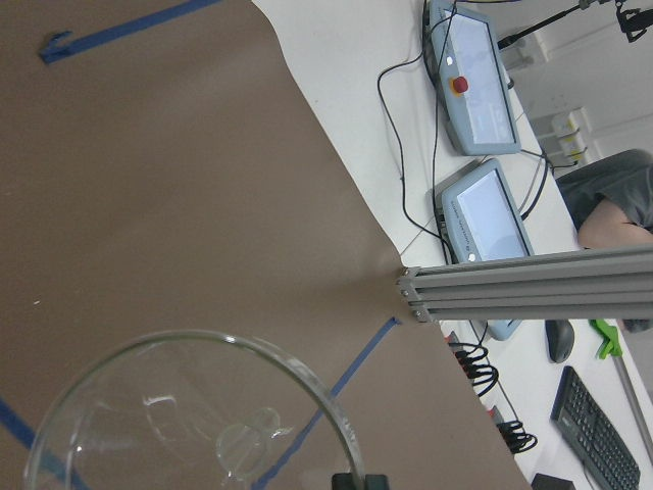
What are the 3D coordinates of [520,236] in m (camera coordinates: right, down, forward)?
(0.388, -0.023, 0.950)

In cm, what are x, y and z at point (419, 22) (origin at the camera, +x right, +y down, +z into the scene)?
(17.2, -41.7, 87.9)

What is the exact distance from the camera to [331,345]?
19.95 inches

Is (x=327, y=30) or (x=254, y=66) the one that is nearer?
(x=254, y=66)

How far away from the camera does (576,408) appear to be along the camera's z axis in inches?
40.58

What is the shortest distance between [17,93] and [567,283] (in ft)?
1.633

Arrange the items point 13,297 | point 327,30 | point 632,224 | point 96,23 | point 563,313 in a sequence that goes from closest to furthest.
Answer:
1. point 13,297
2. point 96,23
3. point 563,313
4. point 327,30
5. point 632,224

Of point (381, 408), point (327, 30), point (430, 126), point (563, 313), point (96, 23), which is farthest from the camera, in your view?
point (430, 126)

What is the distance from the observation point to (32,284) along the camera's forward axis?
13.31 inches

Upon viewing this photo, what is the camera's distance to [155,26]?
16.82 inches

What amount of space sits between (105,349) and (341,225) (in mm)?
277

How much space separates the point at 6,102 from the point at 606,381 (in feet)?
4.362

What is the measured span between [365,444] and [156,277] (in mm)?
292

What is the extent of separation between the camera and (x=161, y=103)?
0.421 meters

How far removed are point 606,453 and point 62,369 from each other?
3.881 feet

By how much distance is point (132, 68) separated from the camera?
16.06 inches

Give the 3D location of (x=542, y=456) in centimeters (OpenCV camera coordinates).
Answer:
(42.7, 41.5, 93.9)

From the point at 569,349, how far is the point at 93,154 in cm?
101.4

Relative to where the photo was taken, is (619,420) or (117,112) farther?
(619,420)

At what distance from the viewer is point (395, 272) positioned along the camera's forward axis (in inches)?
23.14

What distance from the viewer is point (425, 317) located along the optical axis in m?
0.587

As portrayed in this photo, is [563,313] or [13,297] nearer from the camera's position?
[13,297]

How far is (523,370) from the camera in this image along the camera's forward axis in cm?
94.1
